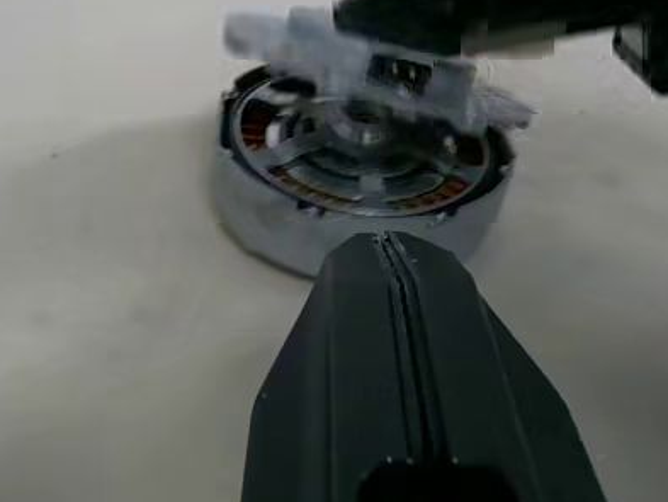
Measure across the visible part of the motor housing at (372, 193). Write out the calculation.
Actual size ≈ 8.2 cm
Endpoints: (215, 152), (491, 224)
Apparent size = √((491 - 215)² + (224 - 152)²) = 285 px
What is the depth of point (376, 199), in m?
0.177
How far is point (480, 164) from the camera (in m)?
0.194
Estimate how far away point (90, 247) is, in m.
0.185
